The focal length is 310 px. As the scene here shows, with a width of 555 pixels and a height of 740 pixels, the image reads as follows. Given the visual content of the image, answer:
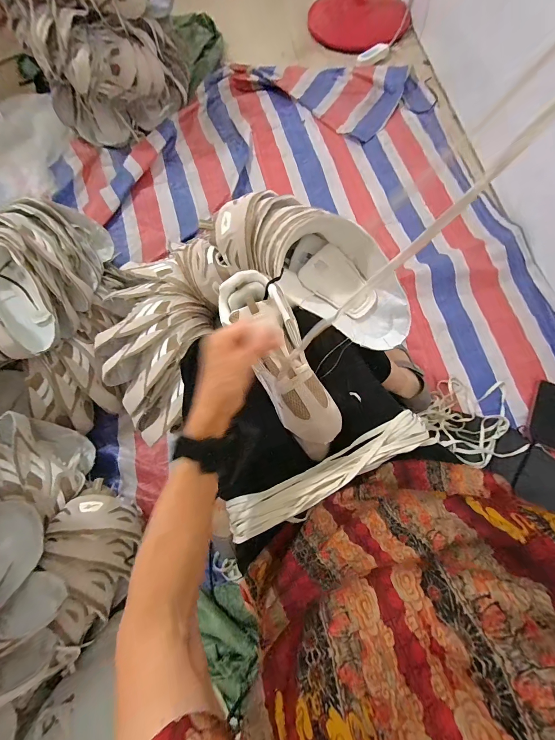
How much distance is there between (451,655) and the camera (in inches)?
6.54

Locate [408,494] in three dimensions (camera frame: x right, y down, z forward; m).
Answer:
(0.125, 0.118, 0.298)

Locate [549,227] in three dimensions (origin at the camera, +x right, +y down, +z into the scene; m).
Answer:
(0.680, -0.356, 0.785)

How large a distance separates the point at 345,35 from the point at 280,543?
1654 millimetres

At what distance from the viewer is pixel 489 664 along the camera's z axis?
15.9 centimetres

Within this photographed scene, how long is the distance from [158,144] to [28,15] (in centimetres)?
36.9

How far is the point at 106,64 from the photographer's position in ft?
2.870

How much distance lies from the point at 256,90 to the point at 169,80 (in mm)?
296

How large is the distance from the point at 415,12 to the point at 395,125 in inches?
18.86

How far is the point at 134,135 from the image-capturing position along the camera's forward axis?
1.054 metres

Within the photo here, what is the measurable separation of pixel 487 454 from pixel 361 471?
449 millimetres

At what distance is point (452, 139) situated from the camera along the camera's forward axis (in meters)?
1.013

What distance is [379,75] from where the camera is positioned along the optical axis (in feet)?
3.469

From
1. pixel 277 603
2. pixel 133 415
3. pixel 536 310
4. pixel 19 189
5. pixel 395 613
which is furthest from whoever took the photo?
pixel 19 189

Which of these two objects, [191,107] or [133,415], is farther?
[191,107]

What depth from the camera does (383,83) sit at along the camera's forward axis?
1059 mm

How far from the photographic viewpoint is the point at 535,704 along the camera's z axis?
0.142m

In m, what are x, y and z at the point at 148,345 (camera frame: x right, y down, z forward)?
(-0.247, -0.047, 0.600)

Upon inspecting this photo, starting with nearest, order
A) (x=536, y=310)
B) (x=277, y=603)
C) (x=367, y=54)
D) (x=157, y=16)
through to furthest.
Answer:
1. (x=277, y=603)
2. (x=536, y=310)
3. (x=157, y=16)
4. (x=367, y=54)

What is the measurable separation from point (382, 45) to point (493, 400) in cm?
128.9

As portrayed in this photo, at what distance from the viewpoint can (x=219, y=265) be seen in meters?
0.558

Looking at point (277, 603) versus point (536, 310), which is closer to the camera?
point (277, 603)

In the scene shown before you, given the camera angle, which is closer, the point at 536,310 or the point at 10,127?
the point at 536,310
